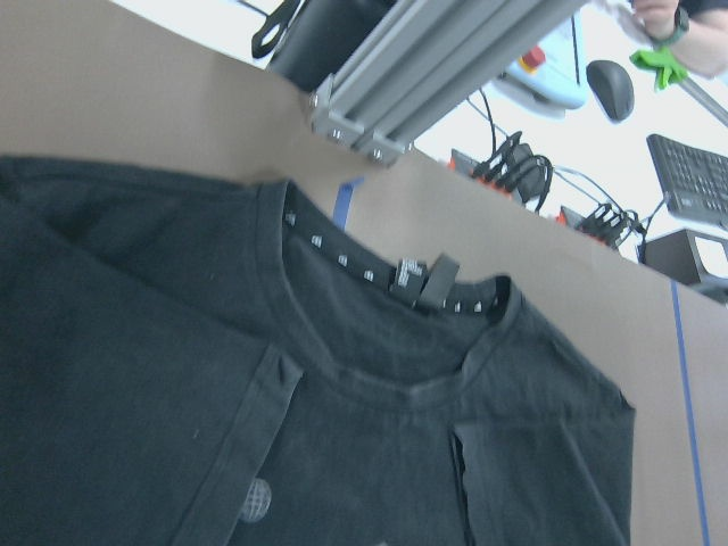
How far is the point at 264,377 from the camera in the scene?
27.7cm

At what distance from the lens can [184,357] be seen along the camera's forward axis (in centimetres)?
25.8

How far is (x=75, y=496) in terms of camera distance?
21.8cm

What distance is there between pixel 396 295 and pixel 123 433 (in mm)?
176

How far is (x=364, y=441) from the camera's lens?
300 millimetres

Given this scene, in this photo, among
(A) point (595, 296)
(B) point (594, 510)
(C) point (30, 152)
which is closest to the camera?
(C) point (30, 152)

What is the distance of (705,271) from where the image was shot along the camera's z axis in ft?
1.983

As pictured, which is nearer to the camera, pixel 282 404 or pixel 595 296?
pixel 282 404

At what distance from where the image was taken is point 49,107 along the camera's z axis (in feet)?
0.835

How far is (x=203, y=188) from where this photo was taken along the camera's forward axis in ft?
0.932

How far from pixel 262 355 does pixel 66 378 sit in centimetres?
9.1

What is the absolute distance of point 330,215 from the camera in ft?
1.079

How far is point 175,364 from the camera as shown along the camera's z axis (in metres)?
0.255

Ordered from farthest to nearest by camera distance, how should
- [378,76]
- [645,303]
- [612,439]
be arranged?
[645,303]
[612,439]
[378,76]

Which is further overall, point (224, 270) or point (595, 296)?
point (595, 296)

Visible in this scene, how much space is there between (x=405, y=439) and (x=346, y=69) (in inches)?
9.15

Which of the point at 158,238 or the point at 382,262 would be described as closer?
the point at 158,238

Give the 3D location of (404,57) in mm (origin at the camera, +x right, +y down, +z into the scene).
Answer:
(24, -131, 316)

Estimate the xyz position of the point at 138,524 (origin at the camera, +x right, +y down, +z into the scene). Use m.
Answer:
(-0.098, 0.107, 0.228)

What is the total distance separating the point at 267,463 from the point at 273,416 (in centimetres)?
2.3

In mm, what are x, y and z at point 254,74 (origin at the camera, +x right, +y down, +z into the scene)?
(-68, -124, 325)

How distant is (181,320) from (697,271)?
0.573m

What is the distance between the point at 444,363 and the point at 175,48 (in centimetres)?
25.0
